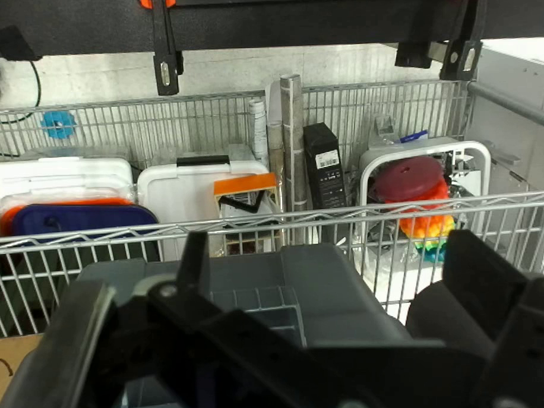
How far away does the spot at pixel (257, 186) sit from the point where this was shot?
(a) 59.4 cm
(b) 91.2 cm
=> b
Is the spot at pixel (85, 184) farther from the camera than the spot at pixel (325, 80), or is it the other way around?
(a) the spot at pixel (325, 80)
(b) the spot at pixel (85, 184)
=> a
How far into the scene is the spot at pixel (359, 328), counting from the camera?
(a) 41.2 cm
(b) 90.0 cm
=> a
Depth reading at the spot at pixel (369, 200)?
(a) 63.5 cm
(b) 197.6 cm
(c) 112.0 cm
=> c
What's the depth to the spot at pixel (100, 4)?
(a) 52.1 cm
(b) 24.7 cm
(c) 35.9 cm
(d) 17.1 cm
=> c
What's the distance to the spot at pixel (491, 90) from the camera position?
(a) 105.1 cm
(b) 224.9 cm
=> a
